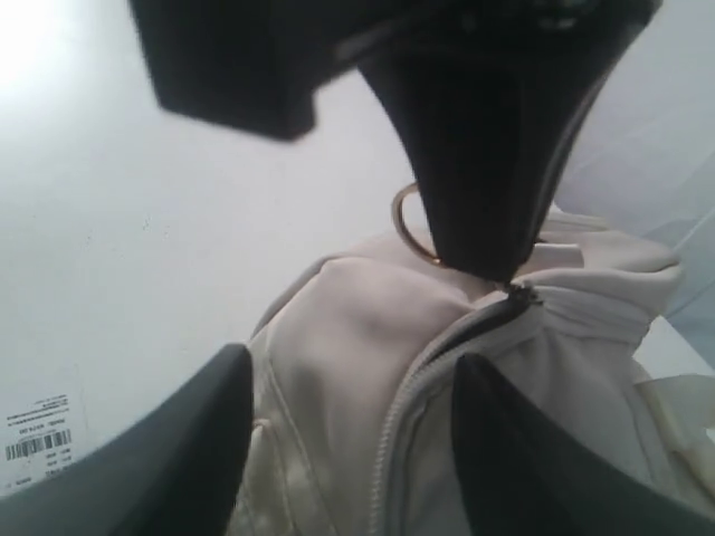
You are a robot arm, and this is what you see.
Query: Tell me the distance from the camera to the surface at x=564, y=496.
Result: ~69 millimetres
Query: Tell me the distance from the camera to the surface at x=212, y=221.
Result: ~423 millimetres
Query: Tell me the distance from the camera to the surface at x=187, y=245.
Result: ~402 millimetres
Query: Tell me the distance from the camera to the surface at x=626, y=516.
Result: ~65 millimetres
